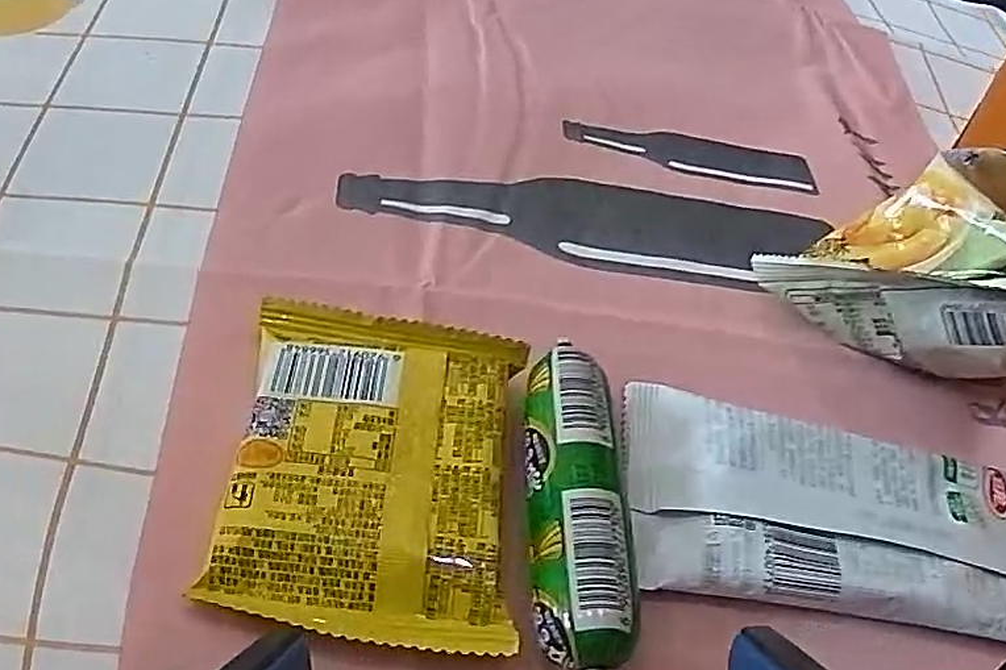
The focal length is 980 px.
### Determine the physical width of the yellow snack packet at (x=358, y=483). Tell me briefly.
Looks like 2.5 inches.

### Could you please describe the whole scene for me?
Several packaged items lie on a pink cloth printed with dark bottle shapes, including a yellow packet, a green tube-shaped package, a white packet and a colourful bag at the right. Beneath the cloth is a white surface with a grid pattern. Two dark tips, likely from a gripper, show at the bottom edge.

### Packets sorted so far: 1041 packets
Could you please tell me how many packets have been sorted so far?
So far, 1041 packets have been sorted.

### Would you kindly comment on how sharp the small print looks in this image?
The small print is blurry and mostly unreadable.

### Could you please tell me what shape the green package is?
A cylinder with rounded ends

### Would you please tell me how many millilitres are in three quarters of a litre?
750 millilitres

